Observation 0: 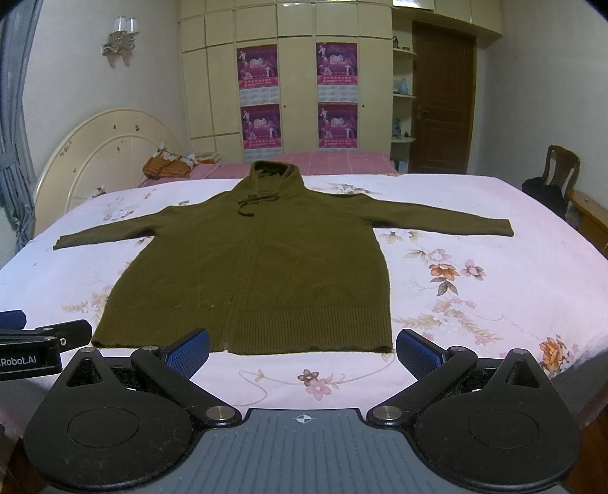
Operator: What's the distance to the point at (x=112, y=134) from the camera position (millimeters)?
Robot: 1297 millimeters
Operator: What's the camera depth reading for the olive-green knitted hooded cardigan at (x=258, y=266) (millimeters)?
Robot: 411 millimeters
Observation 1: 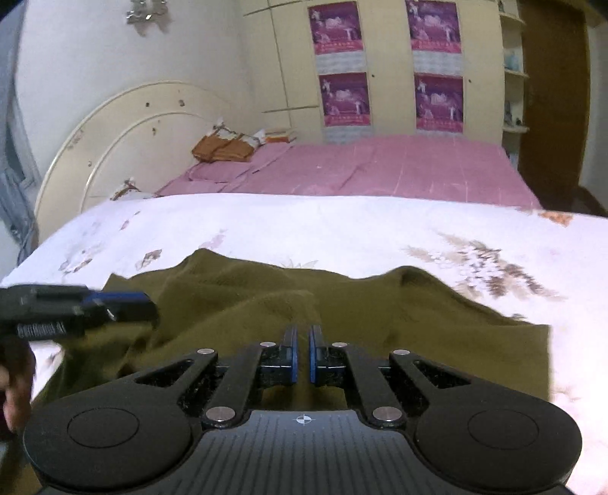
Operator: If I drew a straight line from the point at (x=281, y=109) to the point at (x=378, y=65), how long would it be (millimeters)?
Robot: 859 millimeters
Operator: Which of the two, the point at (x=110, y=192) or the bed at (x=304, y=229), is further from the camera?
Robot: the point at (x=110, y=192)
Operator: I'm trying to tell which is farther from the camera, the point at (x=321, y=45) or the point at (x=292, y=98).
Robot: the point at (x=292, y=98)
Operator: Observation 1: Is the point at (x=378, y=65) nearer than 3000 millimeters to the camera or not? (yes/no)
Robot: yes
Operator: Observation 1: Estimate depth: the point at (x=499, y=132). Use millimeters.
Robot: 1597 millimeters
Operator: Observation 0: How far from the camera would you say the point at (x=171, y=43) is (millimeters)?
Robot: 1735 millimeters
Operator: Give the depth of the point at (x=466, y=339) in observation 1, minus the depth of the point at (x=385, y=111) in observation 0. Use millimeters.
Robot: -2075 millimeters
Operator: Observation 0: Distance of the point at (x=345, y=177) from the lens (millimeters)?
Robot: 855 millimeters
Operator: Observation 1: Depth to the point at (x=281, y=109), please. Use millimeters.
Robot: 2074 millimeters
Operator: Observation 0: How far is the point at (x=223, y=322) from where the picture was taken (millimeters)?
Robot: 311 millimeters
